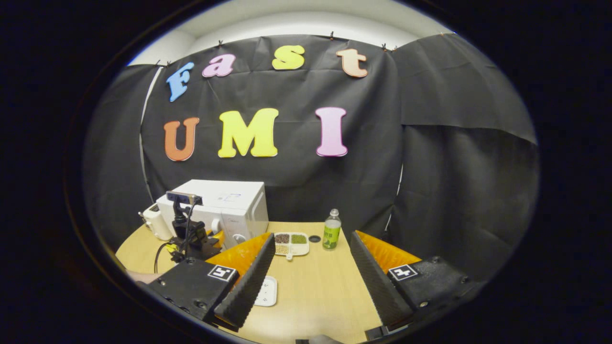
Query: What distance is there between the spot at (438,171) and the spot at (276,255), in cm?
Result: 85.2 cm
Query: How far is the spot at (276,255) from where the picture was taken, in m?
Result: 0.534 m
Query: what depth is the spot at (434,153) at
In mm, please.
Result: 542 mm
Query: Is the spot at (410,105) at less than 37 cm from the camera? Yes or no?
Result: No
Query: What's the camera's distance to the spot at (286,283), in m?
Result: 0.390 m
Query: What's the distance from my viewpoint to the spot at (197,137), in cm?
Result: 69.5 cm
